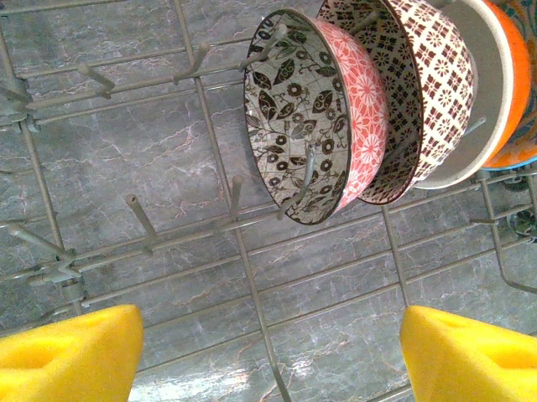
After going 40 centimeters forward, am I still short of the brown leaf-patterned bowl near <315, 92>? no
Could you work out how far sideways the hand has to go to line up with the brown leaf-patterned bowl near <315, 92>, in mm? right 30 millimeters
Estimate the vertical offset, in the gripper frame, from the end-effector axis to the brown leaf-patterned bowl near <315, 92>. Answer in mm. up 40 millimeters
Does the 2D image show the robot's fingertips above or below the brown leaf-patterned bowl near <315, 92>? below
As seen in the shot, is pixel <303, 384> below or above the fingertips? below
